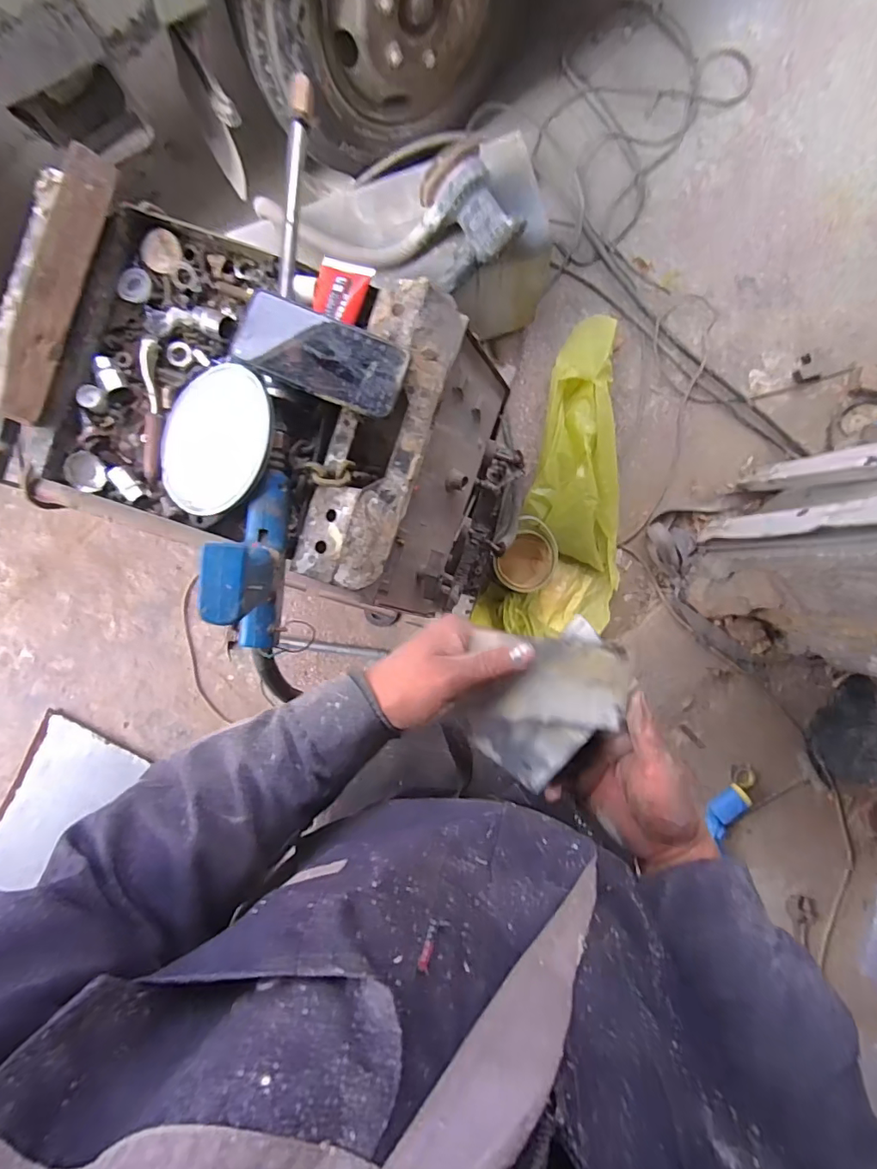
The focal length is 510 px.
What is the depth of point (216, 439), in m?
0.506
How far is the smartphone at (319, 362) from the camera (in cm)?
49.2
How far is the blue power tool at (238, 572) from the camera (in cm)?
44.4
